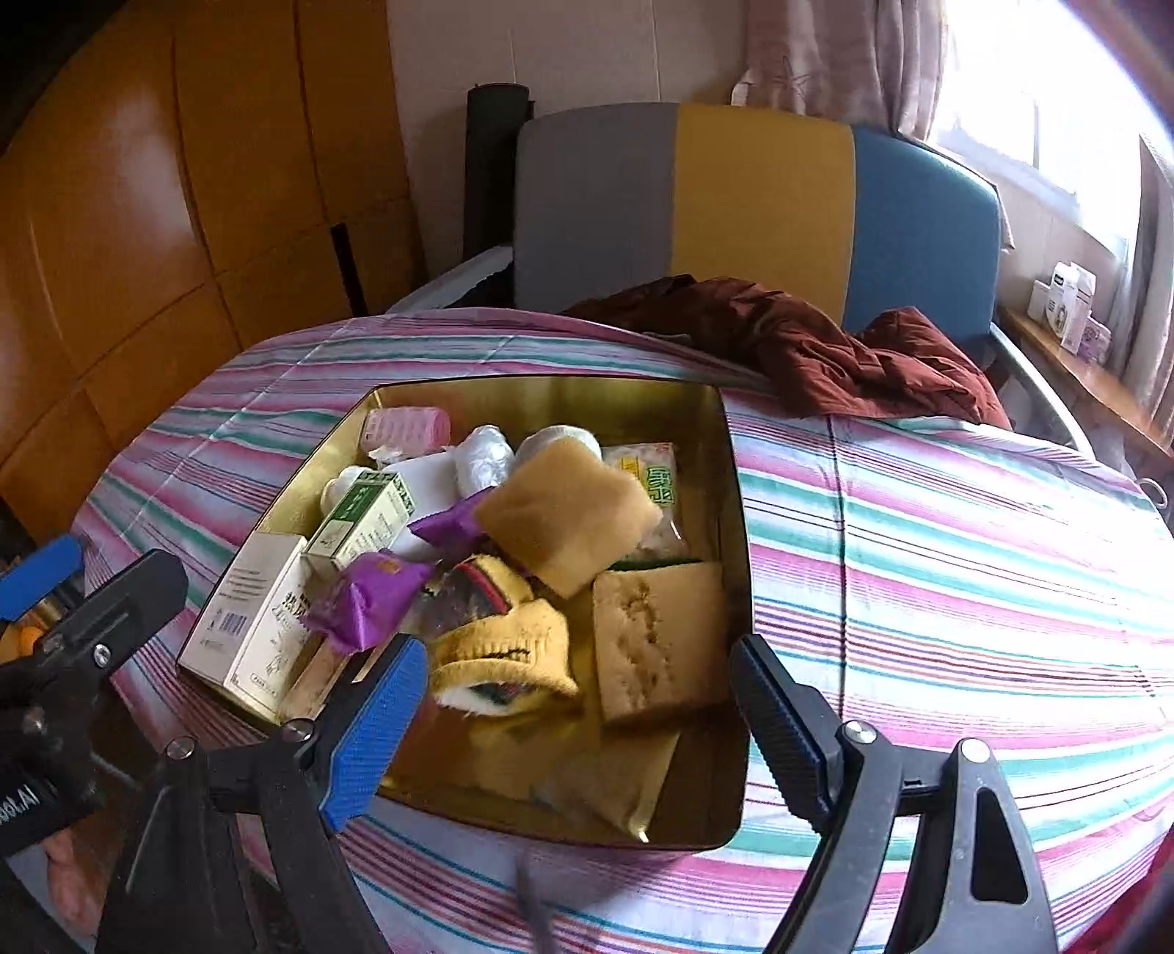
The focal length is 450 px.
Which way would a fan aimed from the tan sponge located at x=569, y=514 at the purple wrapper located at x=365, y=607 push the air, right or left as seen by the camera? left
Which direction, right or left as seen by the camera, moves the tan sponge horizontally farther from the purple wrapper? right
